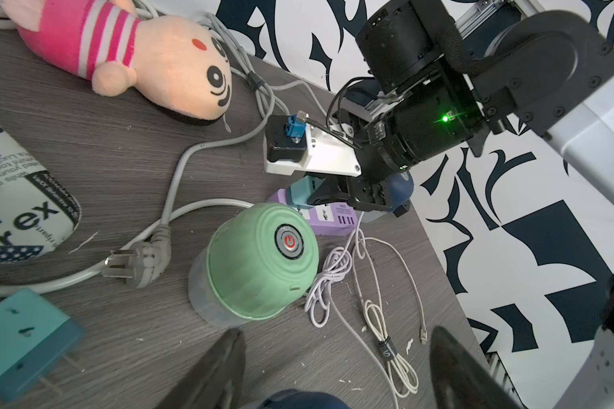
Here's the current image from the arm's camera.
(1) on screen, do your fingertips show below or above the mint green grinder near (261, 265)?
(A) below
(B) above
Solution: (A)
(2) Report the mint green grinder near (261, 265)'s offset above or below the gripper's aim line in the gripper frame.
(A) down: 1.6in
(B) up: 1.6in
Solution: (A)
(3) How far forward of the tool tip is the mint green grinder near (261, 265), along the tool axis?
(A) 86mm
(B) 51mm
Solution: (A)
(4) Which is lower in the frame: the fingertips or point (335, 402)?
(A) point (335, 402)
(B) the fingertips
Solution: (A)
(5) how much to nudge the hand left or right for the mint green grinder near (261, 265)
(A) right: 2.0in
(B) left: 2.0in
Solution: (B)
